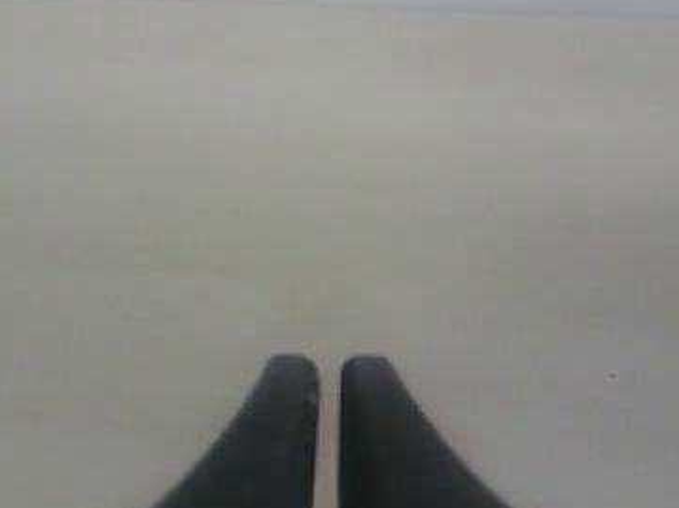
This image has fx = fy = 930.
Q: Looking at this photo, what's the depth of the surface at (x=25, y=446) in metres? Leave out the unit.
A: 0.342
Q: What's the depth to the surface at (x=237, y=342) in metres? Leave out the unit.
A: 0.387
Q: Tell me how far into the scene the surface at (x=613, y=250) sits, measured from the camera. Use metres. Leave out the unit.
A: 0.443
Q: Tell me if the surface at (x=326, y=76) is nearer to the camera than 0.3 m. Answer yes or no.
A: no
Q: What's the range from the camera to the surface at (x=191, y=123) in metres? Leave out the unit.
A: 0.524
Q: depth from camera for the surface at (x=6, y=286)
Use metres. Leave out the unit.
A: 0.411
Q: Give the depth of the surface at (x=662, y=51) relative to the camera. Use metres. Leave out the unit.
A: 0.616
